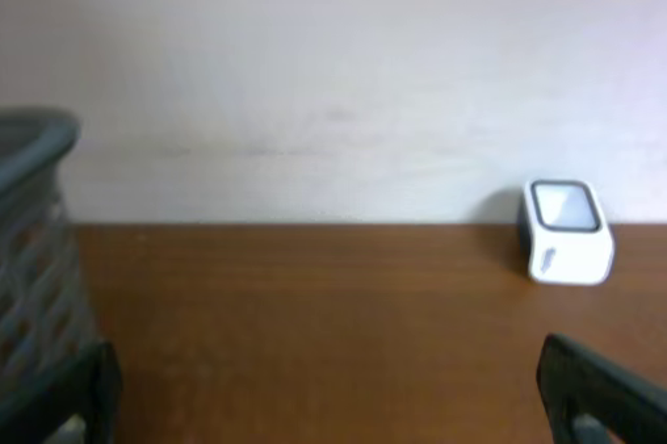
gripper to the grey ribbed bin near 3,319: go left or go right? left
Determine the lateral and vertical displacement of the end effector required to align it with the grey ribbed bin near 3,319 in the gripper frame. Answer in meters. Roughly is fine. left: 0.17, then down: 0.08
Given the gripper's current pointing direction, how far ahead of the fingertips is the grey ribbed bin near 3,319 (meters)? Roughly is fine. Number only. 0.10
